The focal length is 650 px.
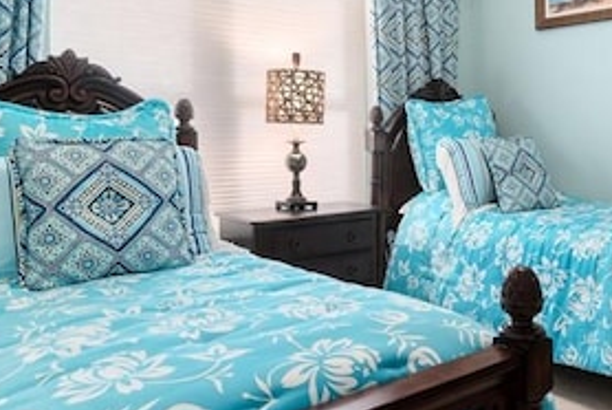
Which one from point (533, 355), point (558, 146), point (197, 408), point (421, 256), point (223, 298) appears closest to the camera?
point (197, 408)

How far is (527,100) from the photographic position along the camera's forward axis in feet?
13.2

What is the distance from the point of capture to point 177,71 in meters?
3.32

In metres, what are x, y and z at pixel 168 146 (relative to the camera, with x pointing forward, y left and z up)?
(2.22, 0.43, 0.20)

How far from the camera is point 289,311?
1499 millimetres

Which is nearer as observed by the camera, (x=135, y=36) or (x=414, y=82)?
(x=135, y=36)

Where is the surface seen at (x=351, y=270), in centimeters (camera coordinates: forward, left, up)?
(336, -25, -32)

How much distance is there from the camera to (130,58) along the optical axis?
3193mm

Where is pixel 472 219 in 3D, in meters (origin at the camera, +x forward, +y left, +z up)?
(3.06, -0.80, -0.07)

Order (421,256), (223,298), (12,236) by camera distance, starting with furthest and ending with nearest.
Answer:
(421,256) → (12,236) → (223,298)

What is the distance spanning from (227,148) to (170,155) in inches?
51.4

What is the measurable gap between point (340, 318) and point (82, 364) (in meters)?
0.48

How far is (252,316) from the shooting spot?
4.89ft

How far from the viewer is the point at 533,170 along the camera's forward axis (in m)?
3.18

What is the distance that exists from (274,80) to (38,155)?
150 centimetres

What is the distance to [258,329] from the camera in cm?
138

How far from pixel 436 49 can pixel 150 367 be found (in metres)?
3.30

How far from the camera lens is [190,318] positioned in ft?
4.95

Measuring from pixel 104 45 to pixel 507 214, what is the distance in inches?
79.5

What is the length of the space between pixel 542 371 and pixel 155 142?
1.42 meters

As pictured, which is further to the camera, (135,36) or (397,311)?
(135,36)

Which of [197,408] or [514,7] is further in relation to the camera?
[514,7]

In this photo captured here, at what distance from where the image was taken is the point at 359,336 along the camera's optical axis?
1.31 metres
